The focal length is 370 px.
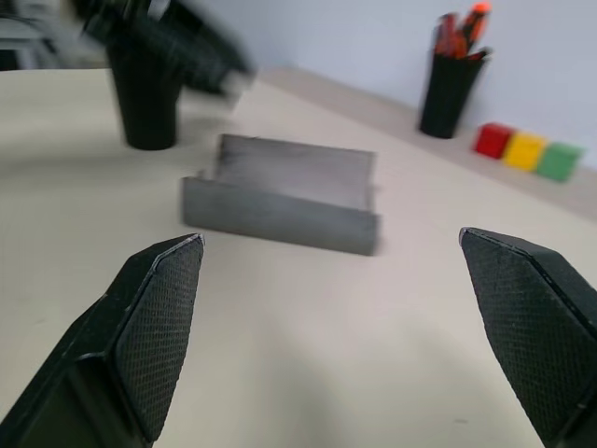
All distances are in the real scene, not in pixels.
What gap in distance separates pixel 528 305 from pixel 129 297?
7.5cm

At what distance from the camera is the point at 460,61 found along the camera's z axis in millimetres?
503

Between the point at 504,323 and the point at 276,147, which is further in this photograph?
the point at 276,147

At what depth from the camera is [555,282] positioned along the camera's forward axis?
6.6cm

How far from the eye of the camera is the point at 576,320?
60 millimetres

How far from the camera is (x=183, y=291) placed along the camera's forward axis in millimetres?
86

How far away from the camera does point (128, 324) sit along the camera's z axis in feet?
0.199

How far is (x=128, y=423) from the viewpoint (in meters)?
0.063

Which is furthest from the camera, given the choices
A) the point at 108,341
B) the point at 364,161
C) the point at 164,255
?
the point at 364,161

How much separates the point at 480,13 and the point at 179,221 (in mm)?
492

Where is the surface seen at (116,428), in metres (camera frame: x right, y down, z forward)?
(-0.030, 0.034, 0.061)

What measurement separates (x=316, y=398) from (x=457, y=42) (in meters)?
0.514

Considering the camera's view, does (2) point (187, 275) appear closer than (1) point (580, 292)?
No

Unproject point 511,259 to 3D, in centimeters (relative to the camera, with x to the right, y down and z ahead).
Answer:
(4.6, 0.7, 7.8)

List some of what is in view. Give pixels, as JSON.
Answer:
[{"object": "black cup", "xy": [145, 107]}]

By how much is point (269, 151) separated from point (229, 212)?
9.3 centimetres

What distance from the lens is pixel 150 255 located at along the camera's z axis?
0.076 m

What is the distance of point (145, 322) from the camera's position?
0.216 feet
